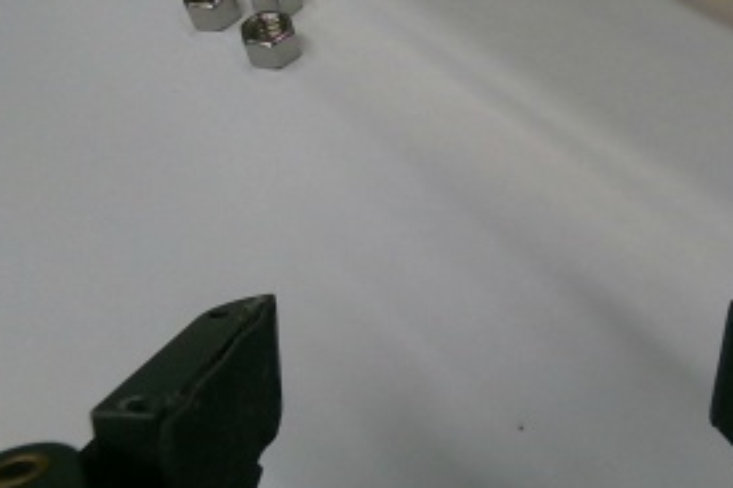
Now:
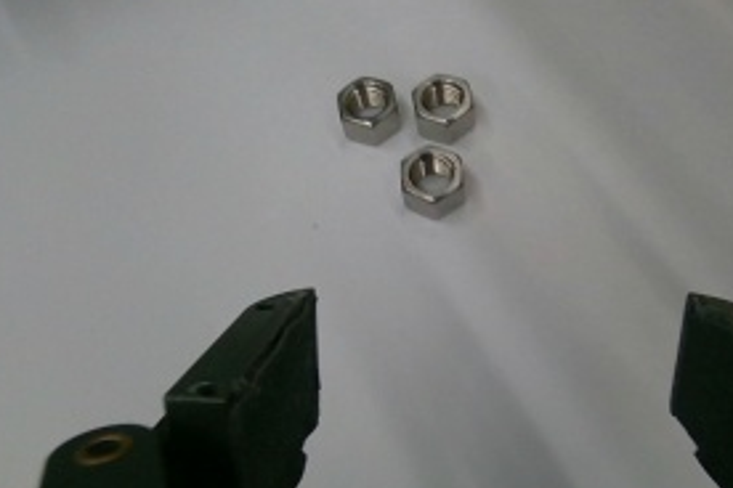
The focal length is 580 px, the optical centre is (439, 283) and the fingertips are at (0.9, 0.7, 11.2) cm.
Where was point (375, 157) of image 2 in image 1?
[220, 38]
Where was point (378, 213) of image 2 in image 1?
[228, 74]
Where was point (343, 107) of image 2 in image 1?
out of view
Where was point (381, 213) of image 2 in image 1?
[231, 73]
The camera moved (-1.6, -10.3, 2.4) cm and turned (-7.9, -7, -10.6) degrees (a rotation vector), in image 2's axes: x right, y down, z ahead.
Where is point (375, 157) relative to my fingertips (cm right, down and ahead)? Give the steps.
In image 1: (220, 38)
Lens distortion: small
With the camera's turn undone = (220, 38) rotated by (7.9, 7, 10.6) degrees = (342, -84)
Parallax in y = -84 - 157 = -241 px
Pixels from centre = -84 - 283 = -367 px
Depth = (focal length * move down - pixels from centre * move ahead) / parallax = (580 * (-10.3) - (-367) * 2.4) / (-241) = (-5974 - (-880.8)) / (-241) = -5093.2 / (-241) = 21.1 cm
Right of the camera = (x - centre x) * depth / focal length = (375 - 439) * 21.1 / 580 = -2.3 cm
Down from the camera = (y - centre y) * depth / focal length = (157 - 283) * 21.1 / 580 = -4.6 cm
Offset = (right, down, depth) - fingertips = (-2.3, -4.6, 21.1) - (0.9, 0.7, 11.2) = (-3.2, -5.3, 9.9) cm
Would closing now pinch that exact spot? no
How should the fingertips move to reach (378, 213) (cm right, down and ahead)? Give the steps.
In image 1: (228, 74)
Lens distortion: small
With the camera's turn undone = (228, 74) rotated by (7.9, 7, 10.6) degrees = (344, -43)
Parallax in y = -43 - 213 = -256 px
Pixels from centre = -43 - 283 = -326 px
Depth = (focal length * move down - pixels from centre * move ahead) / parallax = (580 * (-10.3) - (-326) * 2.4) / (-256) = (-5974 - (-782.4)) / (-256) = -5191.6 / (-256) = 20.3 cm
Right of the camera = (x - centre x) * depth / focal length = (378 - 439) * 20.3 / 580 = -2.1 cm
Down from the camera = (y - centre y) * depth / focal length = (213 - 283) * 20.3 / 580 = -2.5 cm
Offset = (right, down, depth) - fingertips = (-2.1, -2.5, 20.3) - (0.9, 0.7, 11.2) = (-3.0, -3.2, 9.1) cm
Would closing now pinch that exact spot? no
